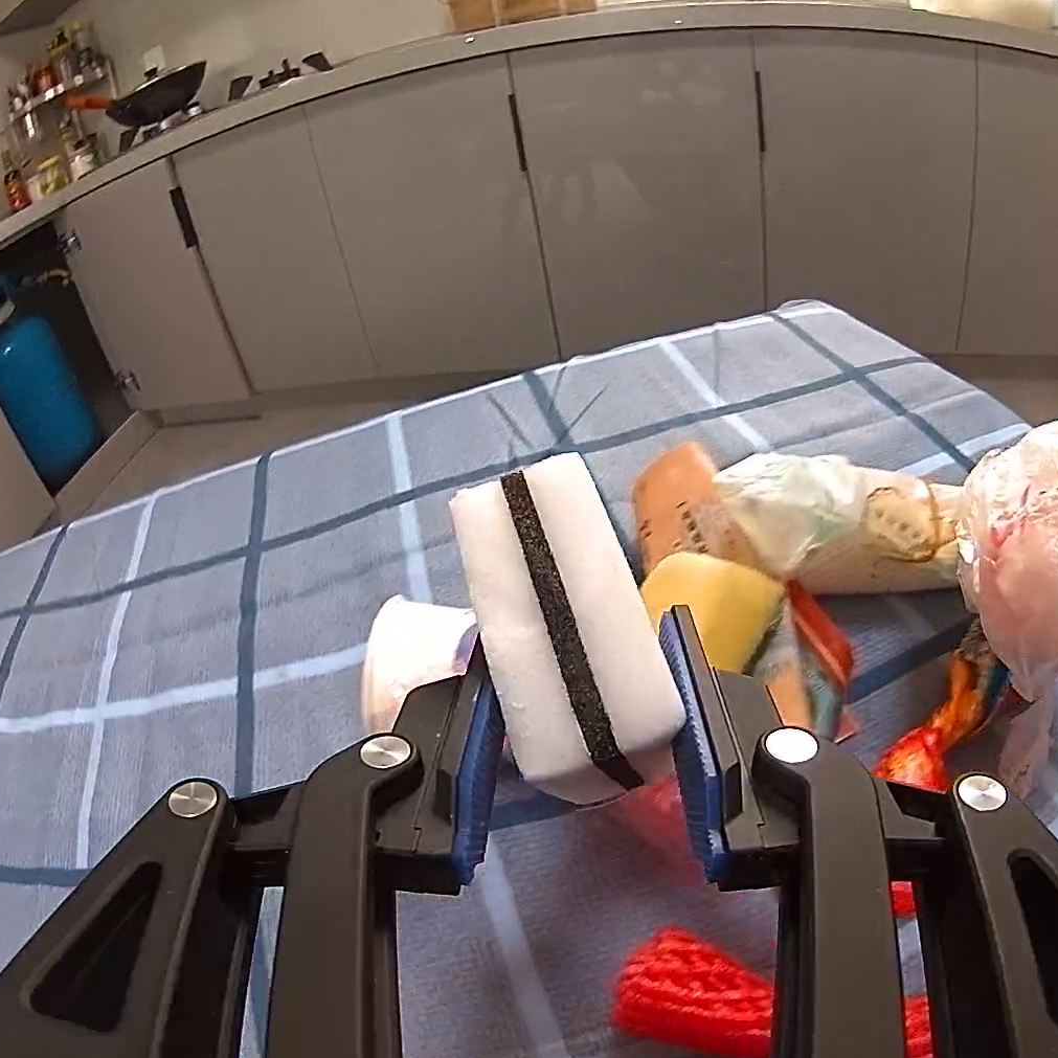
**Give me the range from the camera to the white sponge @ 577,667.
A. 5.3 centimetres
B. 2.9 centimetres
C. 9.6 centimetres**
C

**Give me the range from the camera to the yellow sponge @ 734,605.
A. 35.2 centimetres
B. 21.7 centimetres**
B

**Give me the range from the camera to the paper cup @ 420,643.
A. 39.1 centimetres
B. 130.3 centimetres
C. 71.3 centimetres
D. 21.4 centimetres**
D

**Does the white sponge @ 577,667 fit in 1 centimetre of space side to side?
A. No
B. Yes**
A

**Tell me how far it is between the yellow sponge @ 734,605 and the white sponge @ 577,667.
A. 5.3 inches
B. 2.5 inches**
A

